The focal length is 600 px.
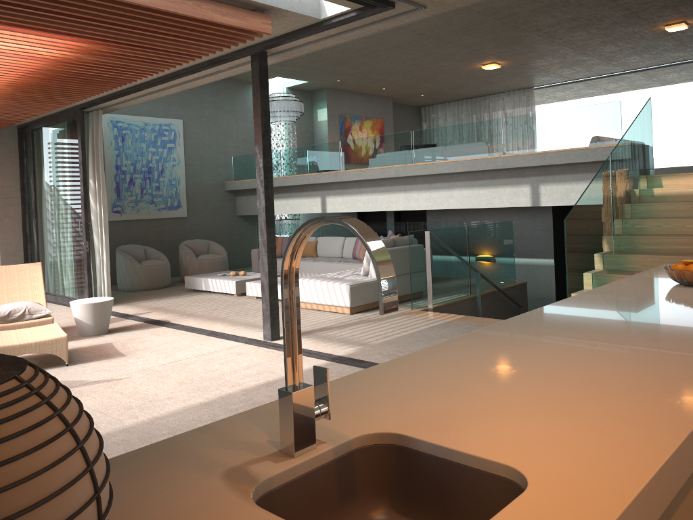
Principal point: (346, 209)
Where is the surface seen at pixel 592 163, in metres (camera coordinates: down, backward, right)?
(-0.63, -8.11, 3.34)

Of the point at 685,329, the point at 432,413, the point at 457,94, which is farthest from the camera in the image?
the point at 457,94

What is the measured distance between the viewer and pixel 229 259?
13432 millimetres

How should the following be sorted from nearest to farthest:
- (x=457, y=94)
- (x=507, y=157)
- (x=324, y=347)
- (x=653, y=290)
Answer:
(x=653, y=290) → (x=324, y=347) → (x=507, y=157) → (x=457, y=94)

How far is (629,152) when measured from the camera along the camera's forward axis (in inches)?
284

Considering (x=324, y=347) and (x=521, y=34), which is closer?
(x=324, y=347)

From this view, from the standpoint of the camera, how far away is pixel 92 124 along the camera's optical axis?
360 inches

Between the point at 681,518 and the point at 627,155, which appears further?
the point at 627,155

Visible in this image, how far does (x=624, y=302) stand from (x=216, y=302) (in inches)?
279

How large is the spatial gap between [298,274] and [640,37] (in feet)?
40.4

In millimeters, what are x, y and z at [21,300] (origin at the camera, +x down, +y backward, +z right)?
(1066, -6993, -3802)

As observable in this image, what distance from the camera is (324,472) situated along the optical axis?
3.67 feet

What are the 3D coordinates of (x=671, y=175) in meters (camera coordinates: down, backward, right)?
(-0.43, -7.48, 4.06)

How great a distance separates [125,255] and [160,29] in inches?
266

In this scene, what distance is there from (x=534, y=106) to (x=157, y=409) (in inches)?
563

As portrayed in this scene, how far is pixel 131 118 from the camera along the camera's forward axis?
11.8 metres

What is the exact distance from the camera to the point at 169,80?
23.3 ft

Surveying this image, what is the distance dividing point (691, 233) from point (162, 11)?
5763mm

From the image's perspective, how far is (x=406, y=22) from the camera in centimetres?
532

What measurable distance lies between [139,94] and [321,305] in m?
3.74

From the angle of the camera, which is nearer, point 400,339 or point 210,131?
point 400,339

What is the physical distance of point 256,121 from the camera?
6.08 meters

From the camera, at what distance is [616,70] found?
47.7ft
